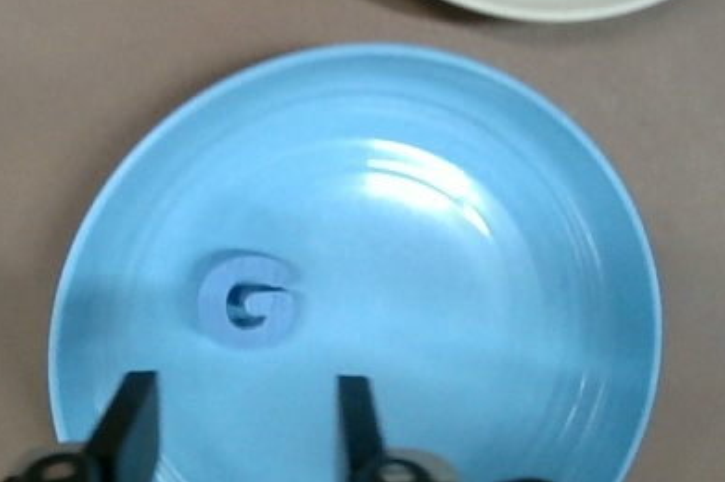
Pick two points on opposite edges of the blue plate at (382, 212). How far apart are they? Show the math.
Real size ≈ 19.0 cm
Opposite edges: (52, 401), (639, 222)
Size in the image = √((639 − 52)² + (401 − 222)²) = 614 px
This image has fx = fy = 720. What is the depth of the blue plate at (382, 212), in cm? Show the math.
Depth = focal length × real size ÷ size in the image = 720 × 19.0 ÷ 614 = 22.3 cm
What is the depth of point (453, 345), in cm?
24.8
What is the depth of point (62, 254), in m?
0.236
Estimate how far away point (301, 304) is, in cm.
24.1
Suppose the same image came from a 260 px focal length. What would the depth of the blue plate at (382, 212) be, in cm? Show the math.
Depth = focal length × real size ÷ size in the image = 260 × 19.0 ÷ 614 = 8.0 cm
